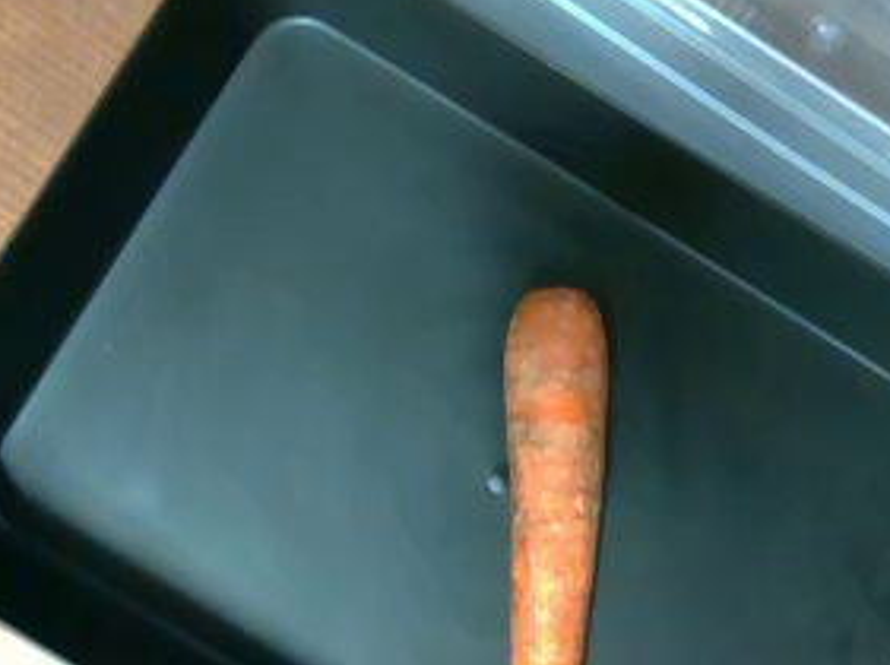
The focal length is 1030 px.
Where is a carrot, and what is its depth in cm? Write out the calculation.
Location: (555, 353)
Opposite edges: (514, 536), (597, 536)
Span in pixels = 597 - 514 = 83 px
Real span ≈ 2.1 cm
Depth = focal length * real span / span in pixels = 1030 * 2.1 / 83 = 26.1 cm
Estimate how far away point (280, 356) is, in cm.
28.6
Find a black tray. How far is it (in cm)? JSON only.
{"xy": [188, 463], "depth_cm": 28.5}
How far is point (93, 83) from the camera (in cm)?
29.0
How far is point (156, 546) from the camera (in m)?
0.284
